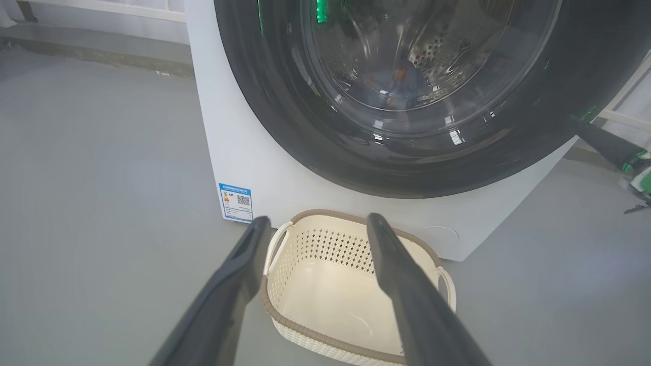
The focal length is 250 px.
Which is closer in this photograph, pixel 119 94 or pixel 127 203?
pixel 127 203

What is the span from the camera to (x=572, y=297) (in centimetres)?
55.1

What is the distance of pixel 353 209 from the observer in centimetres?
49.3

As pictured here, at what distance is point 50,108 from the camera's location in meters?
0.769

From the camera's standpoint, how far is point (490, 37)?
0.296 meters

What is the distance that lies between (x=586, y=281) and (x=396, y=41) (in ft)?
2.525

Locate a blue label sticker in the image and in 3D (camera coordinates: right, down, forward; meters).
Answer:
[236,201], at (-0.186, 0.052, 0.525)

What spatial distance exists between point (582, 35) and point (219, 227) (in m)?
0.661

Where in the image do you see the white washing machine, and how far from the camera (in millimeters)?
(244,153), 438 millimeters

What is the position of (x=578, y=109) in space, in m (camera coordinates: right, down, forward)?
(0.294, -0.079, 0.274)

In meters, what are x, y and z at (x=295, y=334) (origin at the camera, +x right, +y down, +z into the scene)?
(-0.039, 0.214, 0.333)

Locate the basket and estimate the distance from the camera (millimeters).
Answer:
(335,244), 516 millimeters

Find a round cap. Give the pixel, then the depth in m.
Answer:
(437, 234), 0.511 m

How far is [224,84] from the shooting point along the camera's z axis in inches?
14.21

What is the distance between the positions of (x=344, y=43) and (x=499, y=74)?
0.205 m

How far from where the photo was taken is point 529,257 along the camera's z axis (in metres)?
0.631

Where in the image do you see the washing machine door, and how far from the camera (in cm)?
[285,117], 35.0 cm

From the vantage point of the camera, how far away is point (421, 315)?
0.061m

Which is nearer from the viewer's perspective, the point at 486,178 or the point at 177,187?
the point at 486,178

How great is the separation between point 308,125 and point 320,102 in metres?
0.037

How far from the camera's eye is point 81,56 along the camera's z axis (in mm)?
1001
